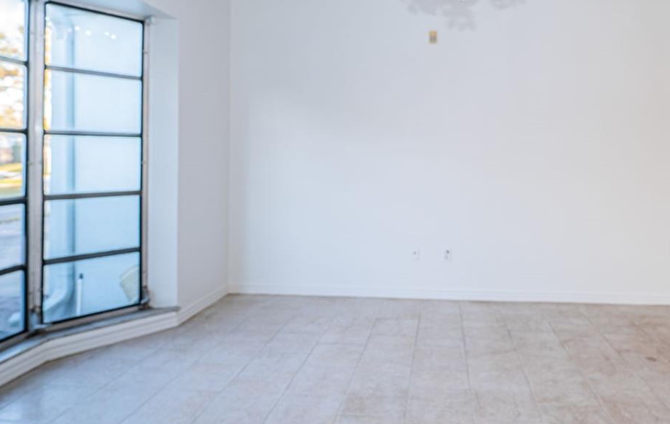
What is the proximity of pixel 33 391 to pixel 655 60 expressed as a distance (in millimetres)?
5190

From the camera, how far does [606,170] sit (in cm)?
368

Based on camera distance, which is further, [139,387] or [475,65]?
[475,65]

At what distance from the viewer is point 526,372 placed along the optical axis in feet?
8.63

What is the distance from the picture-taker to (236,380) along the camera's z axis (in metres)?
2.78

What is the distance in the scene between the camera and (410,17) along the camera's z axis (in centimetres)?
393

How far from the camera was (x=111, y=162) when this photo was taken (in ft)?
11.7

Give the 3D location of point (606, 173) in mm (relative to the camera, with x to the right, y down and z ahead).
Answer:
(2528, -360, 3681)

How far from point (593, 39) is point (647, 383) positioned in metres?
2.91

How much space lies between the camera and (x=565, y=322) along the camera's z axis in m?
3.39

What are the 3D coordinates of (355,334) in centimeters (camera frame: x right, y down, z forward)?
(19, 91, 339)

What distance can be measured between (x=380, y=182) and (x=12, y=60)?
9.08 feet

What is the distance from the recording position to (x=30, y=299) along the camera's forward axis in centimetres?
328

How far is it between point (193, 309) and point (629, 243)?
3915 millimetres

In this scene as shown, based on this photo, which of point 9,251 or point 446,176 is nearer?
point 9,251

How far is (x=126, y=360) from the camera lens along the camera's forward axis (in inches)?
124

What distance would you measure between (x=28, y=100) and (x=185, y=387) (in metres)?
2.10

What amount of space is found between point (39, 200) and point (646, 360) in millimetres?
4139

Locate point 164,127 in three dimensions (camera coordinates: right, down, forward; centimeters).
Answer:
(-129, -68, 364)

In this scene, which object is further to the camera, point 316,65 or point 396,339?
point 316,65

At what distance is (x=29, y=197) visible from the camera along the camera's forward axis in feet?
10.5
